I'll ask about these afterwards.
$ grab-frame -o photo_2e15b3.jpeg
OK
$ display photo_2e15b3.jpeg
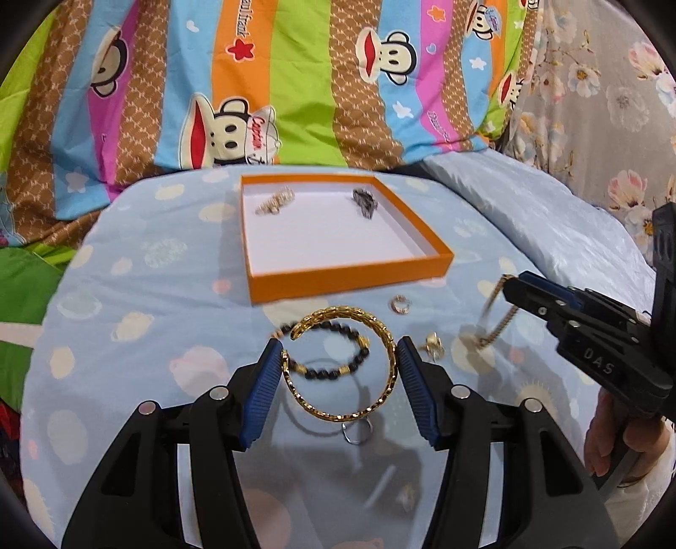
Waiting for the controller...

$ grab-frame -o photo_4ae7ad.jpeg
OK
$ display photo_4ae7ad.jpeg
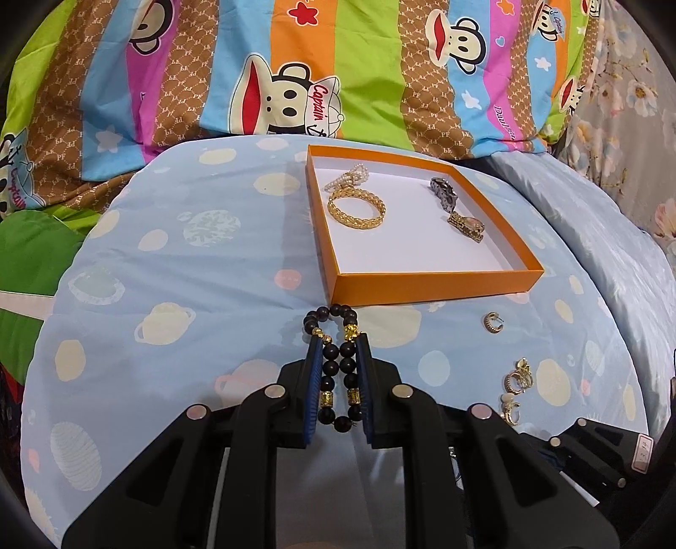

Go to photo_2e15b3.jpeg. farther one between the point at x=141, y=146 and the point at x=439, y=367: the point at x=141, y=146
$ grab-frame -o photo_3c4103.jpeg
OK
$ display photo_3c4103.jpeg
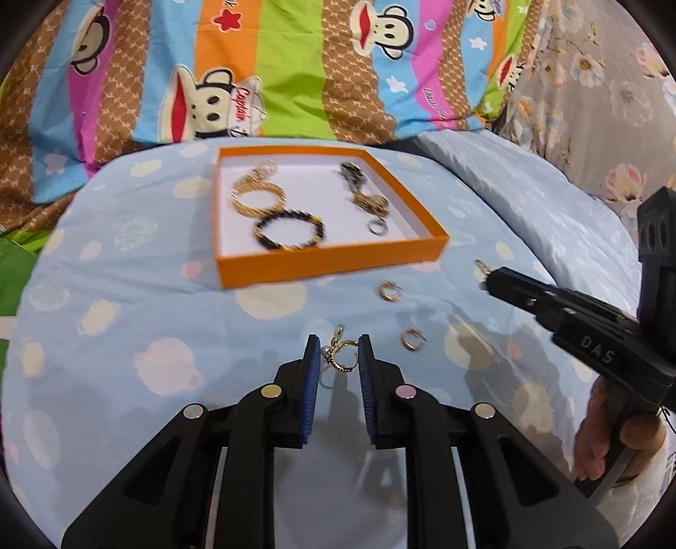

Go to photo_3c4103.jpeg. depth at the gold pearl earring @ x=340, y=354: 163 millimetres
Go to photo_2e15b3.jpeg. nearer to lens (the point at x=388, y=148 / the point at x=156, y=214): the point at x=156, y=214
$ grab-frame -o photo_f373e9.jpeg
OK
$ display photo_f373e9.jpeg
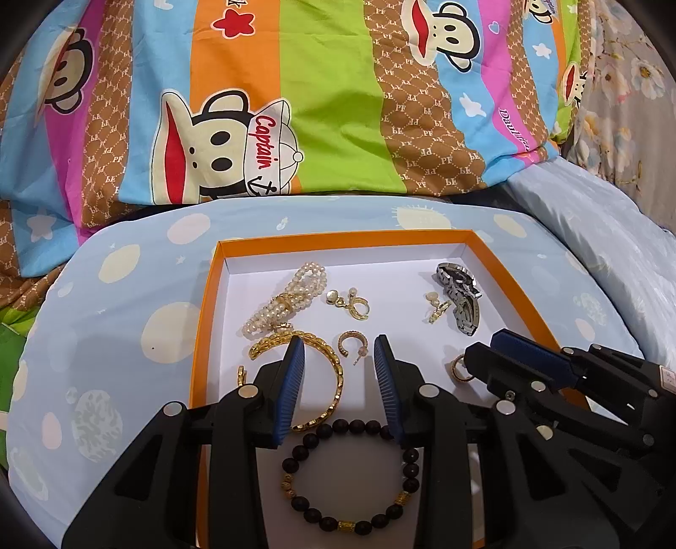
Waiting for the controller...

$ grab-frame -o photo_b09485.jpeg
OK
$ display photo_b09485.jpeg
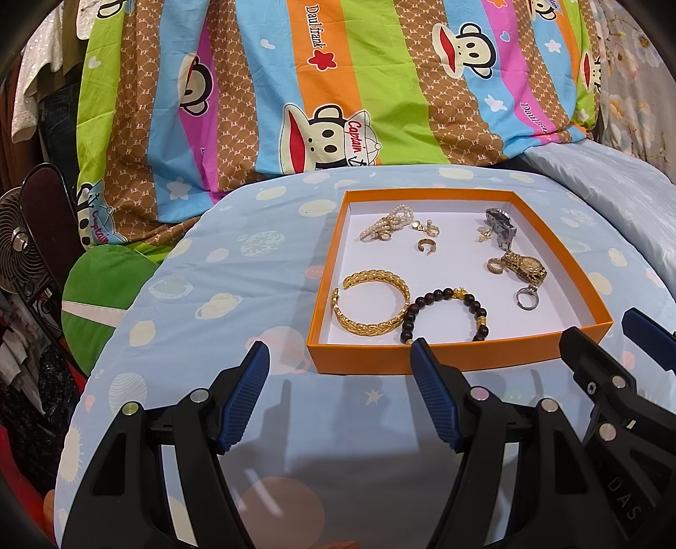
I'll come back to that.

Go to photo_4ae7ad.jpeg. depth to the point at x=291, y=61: 352 millimetres
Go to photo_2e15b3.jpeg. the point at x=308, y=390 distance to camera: 164 millimetres
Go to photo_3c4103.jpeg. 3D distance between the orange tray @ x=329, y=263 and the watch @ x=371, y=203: 116 millimetres
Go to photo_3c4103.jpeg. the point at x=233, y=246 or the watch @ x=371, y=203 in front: the point at x=233, y=246
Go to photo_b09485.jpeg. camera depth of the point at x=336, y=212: 314 millimetres
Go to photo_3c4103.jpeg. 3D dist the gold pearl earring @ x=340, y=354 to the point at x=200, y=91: 490 millimetres
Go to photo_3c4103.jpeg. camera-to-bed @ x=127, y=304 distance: 150 millimetres
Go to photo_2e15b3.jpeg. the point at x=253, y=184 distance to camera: 333 millimetres
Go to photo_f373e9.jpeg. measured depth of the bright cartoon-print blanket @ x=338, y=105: 312 millimetres
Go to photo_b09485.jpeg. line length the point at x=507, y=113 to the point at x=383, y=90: 323 millimetres
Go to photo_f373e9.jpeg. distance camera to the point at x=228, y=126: 277 millimetres
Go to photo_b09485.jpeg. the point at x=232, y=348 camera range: 176 millimetres
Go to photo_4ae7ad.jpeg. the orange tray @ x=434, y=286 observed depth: 169 millimetres
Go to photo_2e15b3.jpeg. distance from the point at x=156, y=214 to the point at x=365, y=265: 282 millimetres
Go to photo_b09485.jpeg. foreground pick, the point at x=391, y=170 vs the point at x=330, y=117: the point at x=391, y=170
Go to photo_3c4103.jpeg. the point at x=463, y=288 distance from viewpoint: 235 millimetres
